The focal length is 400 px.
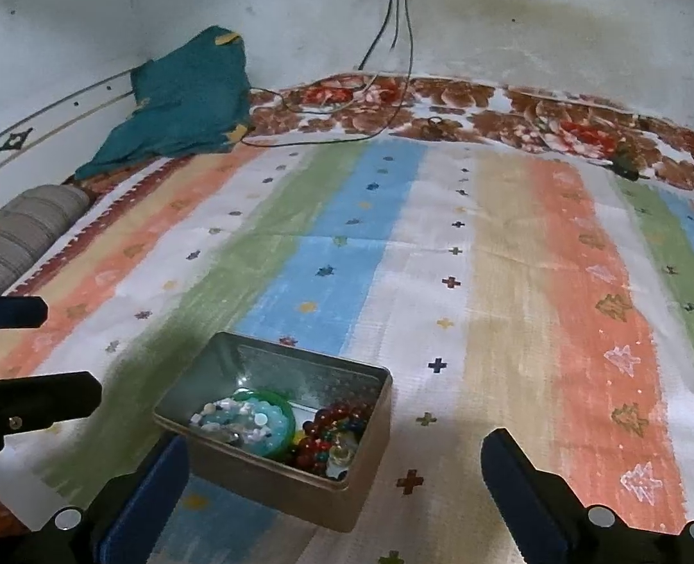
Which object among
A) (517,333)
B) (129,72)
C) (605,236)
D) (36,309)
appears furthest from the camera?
(129,72)

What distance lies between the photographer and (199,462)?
23.4 centimetres

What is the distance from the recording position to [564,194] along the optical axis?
57.9 centimetres

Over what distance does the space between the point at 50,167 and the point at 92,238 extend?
0.529 meters

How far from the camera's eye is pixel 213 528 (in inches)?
8.22

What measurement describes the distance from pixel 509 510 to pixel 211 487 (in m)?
0.230

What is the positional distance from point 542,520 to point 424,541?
0.172 meters

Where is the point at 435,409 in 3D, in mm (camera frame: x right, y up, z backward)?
(70, -99, -294)

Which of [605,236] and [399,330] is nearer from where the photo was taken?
[399,330]

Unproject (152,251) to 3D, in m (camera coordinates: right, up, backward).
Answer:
(-0.285, 0.052, -0.533)

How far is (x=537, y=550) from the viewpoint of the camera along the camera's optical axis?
68 millimetres

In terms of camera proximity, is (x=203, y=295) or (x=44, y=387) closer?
(x=44, y=387)

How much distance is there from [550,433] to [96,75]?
145.1 cm

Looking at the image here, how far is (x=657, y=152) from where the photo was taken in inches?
27.11

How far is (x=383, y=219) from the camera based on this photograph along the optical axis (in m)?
0.538

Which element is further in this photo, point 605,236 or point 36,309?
point 605,236

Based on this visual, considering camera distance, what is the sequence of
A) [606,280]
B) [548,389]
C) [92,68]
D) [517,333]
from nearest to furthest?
[548,389]
[517,333]
[606,280]
[92,68]

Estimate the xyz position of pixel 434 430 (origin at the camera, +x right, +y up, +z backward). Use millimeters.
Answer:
(67, -110, -277)

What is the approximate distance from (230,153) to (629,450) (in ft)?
2.877

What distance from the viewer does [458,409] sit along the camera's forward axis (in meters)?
0.290

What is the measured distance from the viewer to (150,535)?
73 millimetres

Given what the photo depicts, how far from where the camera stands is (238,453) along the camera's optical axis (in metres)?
0.207

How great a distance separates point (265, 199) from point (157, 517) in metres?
0.583
